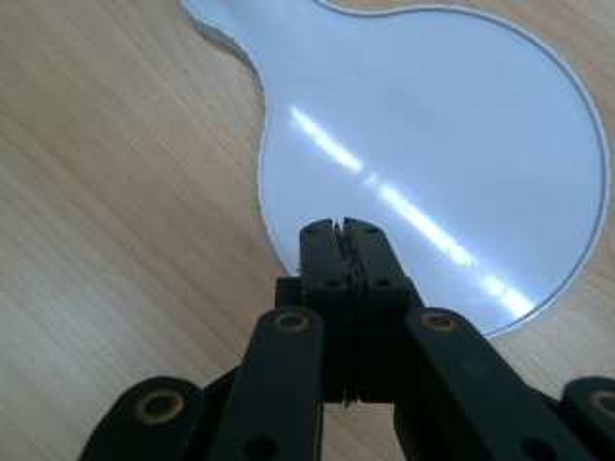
Operator: Work out how far point (x=66, y=287) is from point (x=325, y=72).
a) 10.2 centimetres b) 18.1 centimetres
Robot: b) 18.1 centimetres
Operator: Let me know whether point (x=139, y=237) is farther from the camera than 45 centimetres.
a) Yes b) No
Robot: b) No
Operator: i need the depth for point (x=325, y=72)
a) 12.6 centimetres b) 21.2 centimetres c) 35.8 centimetres d) 7.5 centimetres
Robot: b) 21.2 centimetres
Operator: How far away from the viewer does point (x=175, y=367) sit?
a) 46.3 centimetres b) 10.5 centimetres c) 22.1 centimetres
Robot: c) 22.1 centimetres
Operator: Tell me if point (x=24, y=388) is nearer to the camera than 10 centimetres.
a) Yes b) No
Robot: b) No
